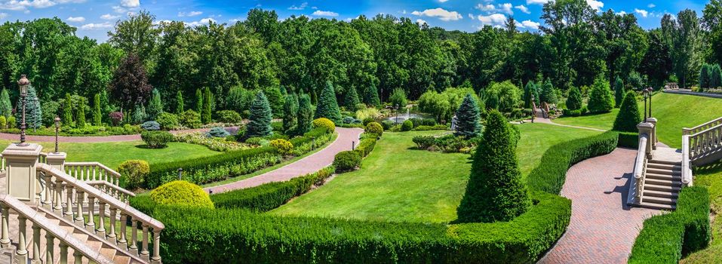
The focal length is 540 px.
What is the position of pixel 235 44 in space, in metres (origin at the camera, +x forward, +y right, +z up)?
(55.00, -12.83, 8.93)

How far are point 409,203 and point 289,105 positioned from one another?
69.0 feet

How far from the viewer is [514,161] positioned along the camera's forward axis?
1381 centimetres

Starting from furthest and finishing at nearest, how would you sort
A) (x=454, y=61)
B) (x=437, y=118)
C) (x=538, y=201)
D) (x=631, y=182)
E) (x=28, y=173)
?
1. (x=454, y=61)
2. (x=437, y=118)
3. (x=631, y=182)
4. (x=538, y=201)
5. (x=28, y=173)

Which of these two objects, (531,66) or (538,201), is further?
(531,66)

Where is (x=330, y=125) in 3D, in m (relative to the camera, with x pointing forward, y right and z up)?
(38.56, -2.17, 0.46)

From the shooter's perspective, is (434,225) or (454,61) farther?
(454,61)

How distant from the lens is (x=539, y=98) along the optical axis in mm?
57688

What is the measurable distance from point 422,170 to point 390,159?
431 centimetres

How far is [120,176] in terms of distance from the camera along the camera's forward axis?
20.6m

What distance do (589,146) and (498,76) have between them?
5102 cm

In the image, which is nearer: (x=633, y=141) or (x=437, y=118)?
(x=633, y=141)

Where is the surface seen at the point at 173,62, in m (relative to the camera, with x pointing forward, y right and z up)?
(56.44, -19.75, 7.34)

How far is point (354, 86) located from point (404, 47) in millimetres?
10863

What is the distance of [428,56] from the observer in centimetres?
7394

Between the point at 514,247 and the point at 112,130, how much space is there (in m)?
35.1

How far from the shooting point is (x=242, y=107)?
52812mm

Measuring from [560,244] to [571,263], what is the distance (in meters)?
1.26

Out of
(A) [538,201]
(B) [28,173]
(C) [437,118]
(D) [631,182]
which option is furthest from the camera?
(C) [437,118]

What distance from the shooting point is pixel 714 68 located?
47.9 m

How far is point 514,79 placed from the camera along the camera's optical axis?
242 ft

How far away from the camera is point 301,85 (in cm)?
6569

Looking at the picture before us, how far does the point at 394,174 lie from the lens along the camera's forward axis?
998 inches
